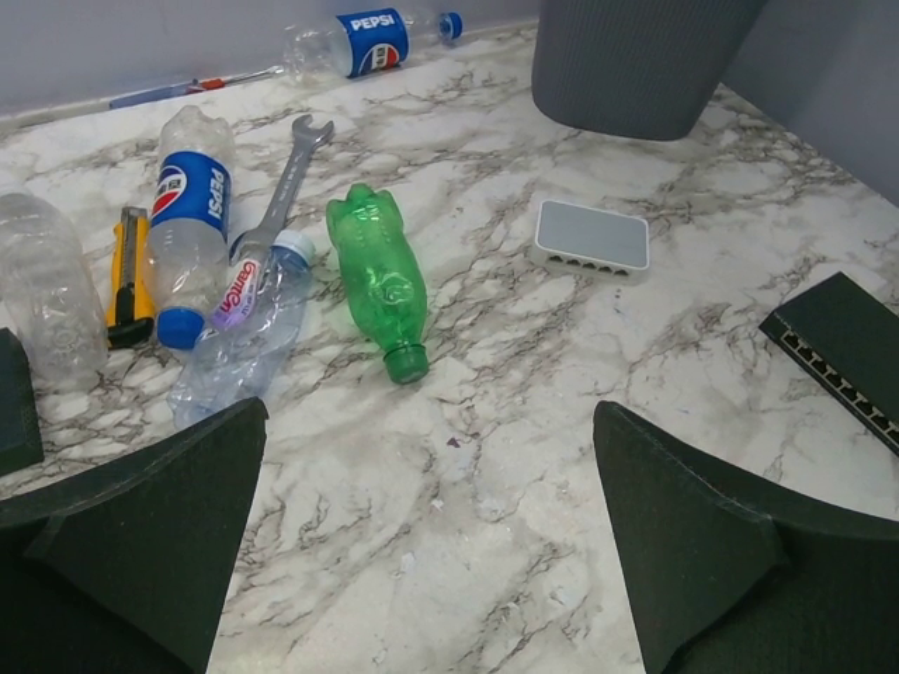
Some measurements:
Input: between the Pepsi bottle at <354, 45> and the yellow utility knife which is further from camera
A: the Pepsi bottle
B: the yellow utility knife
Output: A
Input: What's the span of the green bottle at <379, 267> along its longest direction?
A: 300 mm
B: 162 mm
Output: B
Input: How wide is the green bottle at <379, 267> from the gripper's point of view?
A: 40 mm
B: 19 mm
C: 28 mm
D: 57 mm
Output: D
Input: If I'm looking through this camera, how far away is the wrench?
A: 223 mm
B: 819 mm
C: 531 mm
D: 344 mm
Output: C
